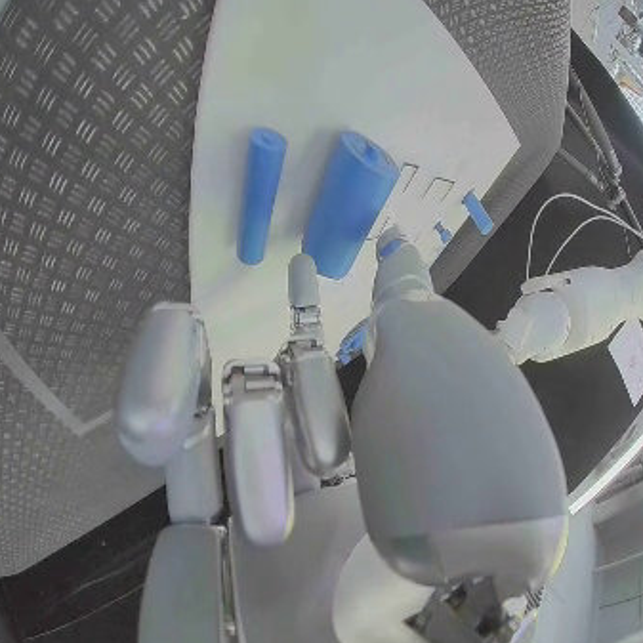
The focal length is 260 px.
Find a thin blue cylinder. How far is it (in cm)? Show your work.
Position in the image: (262, 191)
Edge pixels: (250, 264), (269, 130)
Size in the image = √((269 - 250)² + (264 - 130)²) = 135 px
Real size ≈ 4.9 cm
Depth = focal length · real size / size in the image = 260 · 4.9 / 135 = 9.4 cm
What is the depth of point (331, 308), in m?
0.262
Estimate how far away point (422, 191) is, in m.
0.173
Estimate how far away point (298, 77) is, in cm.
7.7
